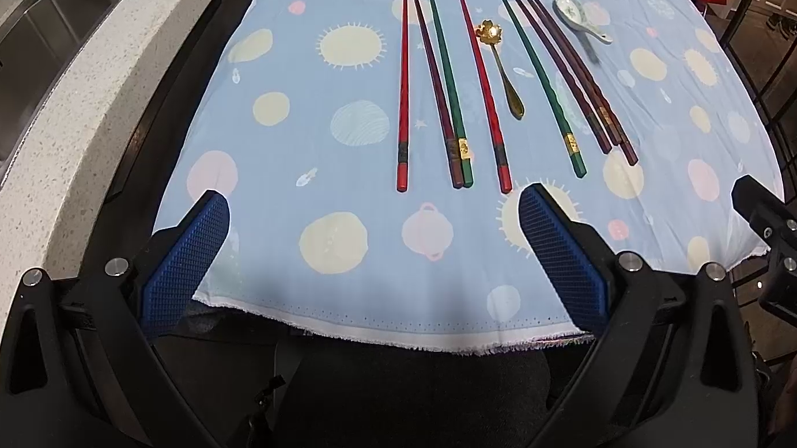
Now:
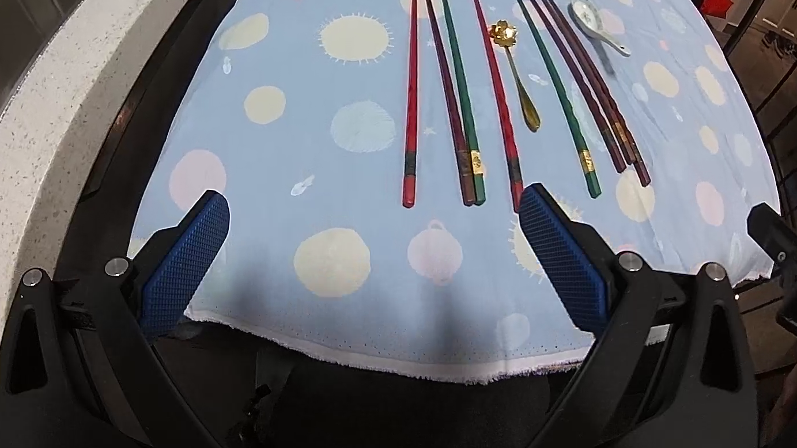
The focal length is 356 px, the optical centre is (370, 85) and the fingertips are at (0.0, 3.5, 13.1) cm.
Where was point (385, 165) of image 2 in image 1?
[380, 155]
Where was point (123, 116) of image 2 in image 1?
[143, 124]
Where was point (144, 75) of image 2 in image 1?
[161, 88]
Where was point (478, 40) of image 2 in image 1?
[465, 39]
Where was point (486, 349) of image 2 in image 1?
[479, 320]
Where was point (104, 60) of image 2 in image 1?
[125, 75]
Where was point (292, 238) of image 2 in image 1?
[297, 224]
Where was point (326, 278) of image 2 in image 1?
[328, 258]
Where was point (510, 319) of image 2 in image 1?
[500, 290]
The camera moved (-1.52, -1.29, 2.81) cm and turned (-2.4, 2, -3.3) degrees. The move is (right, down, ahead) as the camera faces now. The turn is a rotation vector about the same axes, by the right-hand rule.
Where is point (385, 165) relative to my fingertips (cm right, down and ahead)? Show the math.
Match in image 1: (380, 155)
Lens distortion: small
Corrected for the turn = (380, 155) rotated by (2.4, -2, 3.3) degrees = (364, 140)
Shift in y = 140 − 165 = -25 px
Pixels from centre = 140 − 85 = 55 px
Depth = (focal length × move down − pixels from centre × move ahead) / shift = (356 × (-1.29) − 55 × 2.81) / (-25) = (-459.24 − 154.55) / (-25) = -613.79 / (-25) = 24.6 cm
Right of the camera ≈ 1.0 cm
Down from the camera ≈ 5.7 cm
Offset = (right, down, depth) − fingertips = (1.0, 5.7, 24.6) − (0.0, 3.5, 13.1) = (1.0, 2.2, 11.5) cm
Between the fingers? no
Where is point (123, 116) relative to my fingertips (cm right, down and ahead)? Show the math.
Match in image 1: (143, 124)
Lens distortion: significant, but it mostly cancels in the depth
Corrected for the turn = (143, 124) rotated by (2.4, -2, 3.3) degrees = (124, 96)
Shift in y = 96 − 116 = -20 px
Pixels from centre = 96 − 85 = 11 px
Depth = (focal length × move down − pixels from centre × move ahead) / shift = (356 × (-1.29) − 11 × 2.81) / (-20) = (-459.24 − 30.91) / (-20) = -490.15 / (-20) = 24.5 cm
Right of the camera ≈ -20.9 cm
Down from the camera ≈ 2.6 cm
Offset = (right, down, depth) − fingertips = (-20.9, 2.6, 24.5) − (0.0, 3.5, 13.1) = (-20.9, -0.9, 11.4) cm
Between the fingers? no
